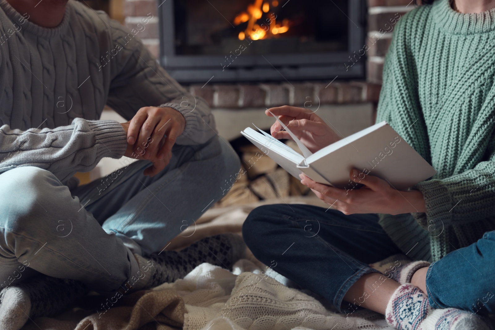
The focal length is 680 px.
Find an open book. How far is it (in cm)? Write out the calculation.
Location: (349, 156)
Opposite edges: (242, 134), (435, 171)
Apparent size = √((435 − 242)² + (171 − 134)²) = 197 px
True size ≈ 25.4 cm
Depth = focal length × true size / apparent size = 680 × 25.4 / 197 = 87.7 cm
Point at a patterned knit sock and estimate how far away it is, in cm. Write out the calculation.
Location: (190, 259)
Opposite edges: (133, 286), (244, 243)
Apparent size = √((244 − 133)² + (286 − 243)²) = 119 px
True size ≈ 20.3 cm
Depth = focal length × true size / apparent size = 680 × 20.3 / 119 = 116.0 cm
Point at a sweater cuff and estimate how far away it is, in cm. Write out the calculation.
Location: (434, 205)
Opposite edges: (433, 179), (434, 229)
Apparent size = √((434 − 433)² + (229 − 179)²) = 50 px
True size ≈ 7.0 cm
Depth = focal length × true size / apparent size = 680 × 7.0 / 50 = 95.2 cm
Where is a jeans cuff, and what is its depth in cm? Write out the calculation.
Location: (347, 288)
Opposite edges: (336, 309), (367, 267)
Apparent size = √((367 − 336)² + (309 − 267)²) = 52 px
True size ≈ 7.5 cm
Depth = focal length × true size / apparent size = 680 × 7.5 / 52 = 98.1 cm
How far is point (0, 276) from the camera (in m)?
0.966
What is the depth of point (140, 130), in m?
0.995
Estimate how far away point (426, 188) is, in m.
0.953
